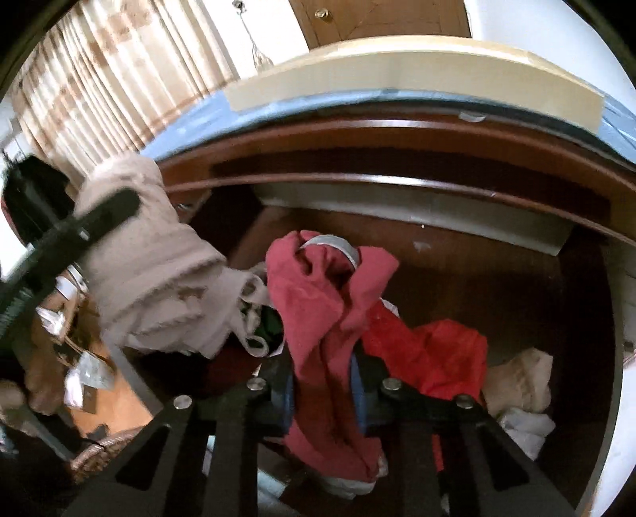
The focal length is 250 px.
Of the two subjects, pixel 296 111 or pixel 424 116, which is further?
pixel 296 111

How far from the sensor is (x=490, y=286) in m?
0.17

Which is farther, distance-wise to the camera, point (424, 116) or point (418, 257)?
point (418, 257)

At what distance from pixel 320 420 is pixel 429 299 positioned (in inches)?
5.42

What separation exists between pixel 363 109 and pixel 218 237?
0.738 feet

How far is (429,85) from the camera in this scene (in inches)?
4.12

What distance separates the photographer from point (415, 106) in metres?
0.10

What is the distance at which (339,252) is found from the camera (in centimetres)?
10.3

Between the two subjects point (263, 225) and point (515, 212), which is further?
point (263, 225)

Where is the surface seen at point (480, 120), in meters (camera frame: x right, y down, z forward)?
(0.076, -0.073, 0.081)

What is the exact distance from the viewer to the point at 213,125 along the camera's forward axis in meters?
0.19

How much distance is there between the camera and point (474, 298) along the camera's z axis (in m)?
0.17

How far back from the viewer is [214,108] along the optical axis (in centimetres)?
27.1

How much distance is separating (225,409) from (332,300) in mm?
54

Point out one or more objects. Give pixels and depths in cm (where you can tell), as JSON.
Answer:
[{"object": "drawer floor", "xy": [497, 286], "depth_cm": 16.7}, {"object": "bright red garment", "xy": [437, 354]}]

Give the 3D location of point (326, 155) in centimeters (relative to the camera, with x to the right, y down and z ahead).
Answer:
(0.4, -7.6, 14.5)

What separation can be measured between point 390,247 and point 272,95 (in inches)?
6.91

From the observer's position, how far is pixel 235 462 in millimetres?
44
